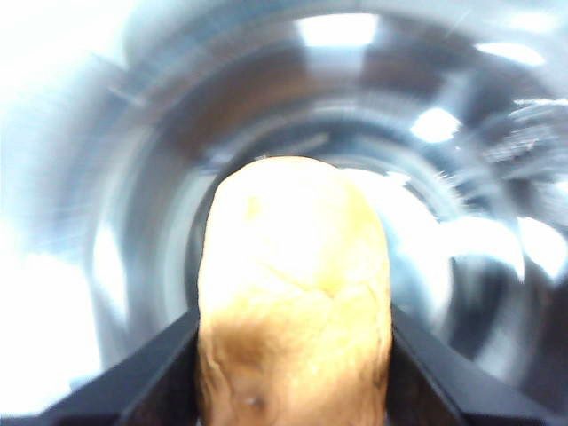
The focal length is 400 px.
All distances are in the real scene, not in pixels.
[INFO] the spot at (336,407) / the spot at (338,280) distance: 2.5 cm.
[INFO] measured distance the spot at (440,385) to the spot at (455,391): 0.3 cm.
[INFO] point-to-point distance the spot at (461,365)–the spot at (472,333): 15.4 cm.
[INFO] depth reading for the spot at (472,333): 22.0 cm.
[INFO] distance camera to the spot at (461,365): 8.4 cm.
